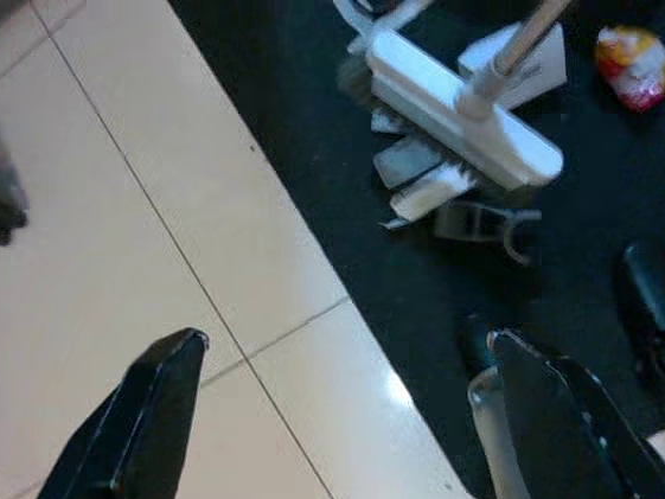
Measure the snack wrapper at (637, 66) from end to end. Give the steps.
Physical size ≈ 9.9 cm
Edges: (609, 28), (662, 99)
Size in pixels = √((662 - 609)² + (99 - 28)²) = 89 px
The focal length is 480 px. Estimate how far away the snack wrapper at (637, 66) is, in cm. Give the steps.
Depth = focal length · physical size / size in pixels = 480 · 9.9 / 89 = 53.4 cm
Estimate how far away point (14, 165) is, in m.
0.772
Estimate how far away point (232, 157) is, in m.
0.685
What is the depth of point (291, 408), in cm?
69.6
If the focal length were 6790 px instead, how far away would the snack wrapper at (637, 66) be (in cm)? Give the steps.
Depth = focal length · physical size / size in pixels = 6790 · 9.9 / 89 = 755.3 cm
